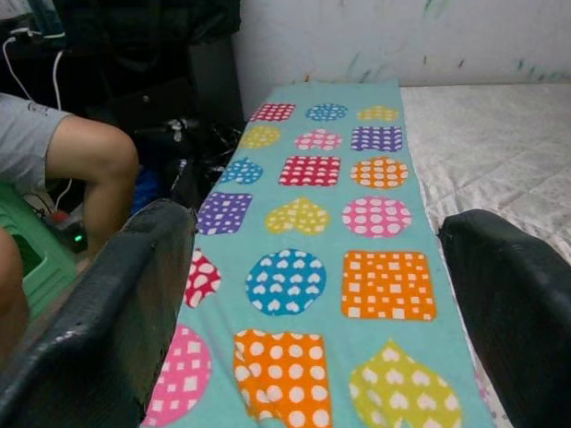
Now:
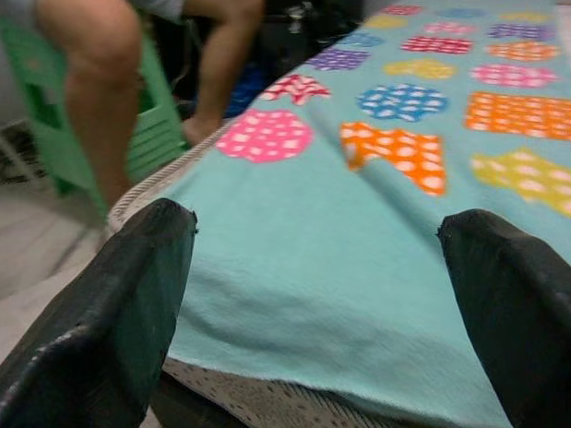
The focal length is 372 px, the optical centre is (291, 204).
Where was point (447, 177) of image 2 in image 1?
[332, 406]
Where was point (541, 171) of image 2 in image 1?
[404, 374]
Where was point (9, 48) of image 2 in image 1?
out of view
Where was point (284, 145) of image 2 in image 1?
[184, 387]
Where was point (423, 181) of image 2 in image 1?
[313, 418]
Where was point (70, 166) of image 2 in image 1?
out of view
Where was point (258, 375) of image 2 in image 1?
out of view
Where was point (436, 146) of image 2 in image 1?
[321, 352]
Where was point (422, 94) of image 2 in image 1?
[304, 264]
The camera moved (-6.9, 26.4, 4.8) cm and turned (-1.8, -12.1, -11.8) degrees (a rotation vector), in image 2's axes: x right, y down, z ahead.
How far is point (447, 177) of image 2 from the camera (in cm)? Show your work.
Same point in image 1: (332, 406)
Lens distortion: small
Corrected for the turn = (332, 406) rotated by (1.8, 12.1, 11.8) degrees = (370, 410)
Parallax in y = 410 - 177 = 233 px
Pixels from centre = 410 - 204 = 206 px
Depth = (focal length * move down - pixels from centre * move ahead) / parallax = (372 * 26.4 - 206 * 4.8) / 233 = (9820.8 - 988.8) / 233 = 8832 / 233 = 37.9 cm
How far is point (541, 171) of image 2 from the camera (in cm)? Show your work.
Same point in image 1: (404, 374)
Lens distortion: small
Corrected for the turn = (404, 374) rotated by (1.8, 12.1, 11.8) degrees = (454, 402)
Parallax in y = 402 - 171 = 231 px
Pixels from centre = 402 - 204 = 198 px
Depth = (focal length * move down - pixels from centre * move ahead) / parallax = (372 * 26.4 - 198 * 4.8) / 231 = (9820.8 - 950.4) / 231 = 8870.4 / 231 = 38.4 cm
